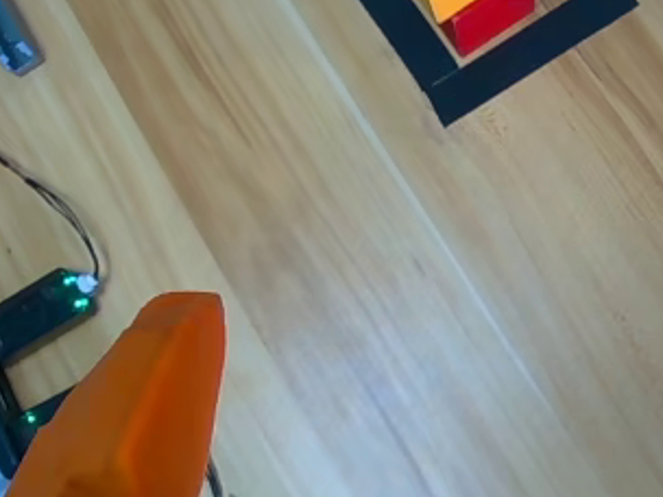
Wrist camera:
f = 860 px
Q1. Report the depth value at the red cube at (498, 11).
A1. Approx. 36.2 cm.

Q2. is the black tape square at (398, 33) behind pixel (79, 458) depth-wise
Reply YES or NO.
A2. YES.

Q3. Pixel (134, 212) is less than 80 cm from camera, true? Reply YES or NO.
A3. YES.

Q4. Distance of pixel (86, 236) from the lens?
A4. Approx. 41.1 cm.

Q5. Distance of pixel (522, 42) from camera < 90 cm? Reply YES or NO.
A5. YES.

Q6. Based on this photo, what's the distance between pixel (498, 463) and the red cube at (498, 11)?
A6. Approx. 19.1 cm.

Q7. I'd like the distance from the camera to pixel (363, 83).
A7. Approx. 39.3 cm.

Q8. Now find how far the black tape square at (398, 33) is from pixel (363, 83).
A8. Approx. 2.8 cm.

